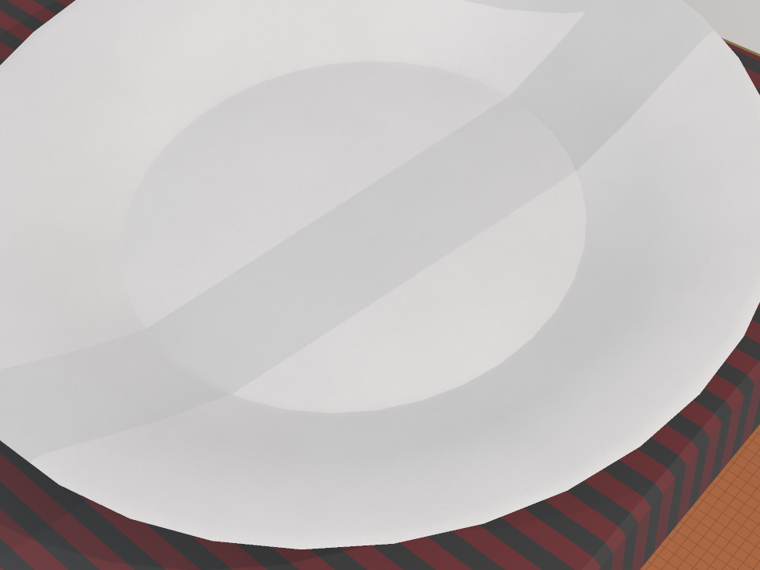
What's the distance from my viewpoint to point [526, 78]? Approximately 35.3 cm.
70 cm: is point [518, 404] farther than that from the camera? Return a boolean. False
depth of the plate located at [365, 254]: Approximately 32.3 cm.
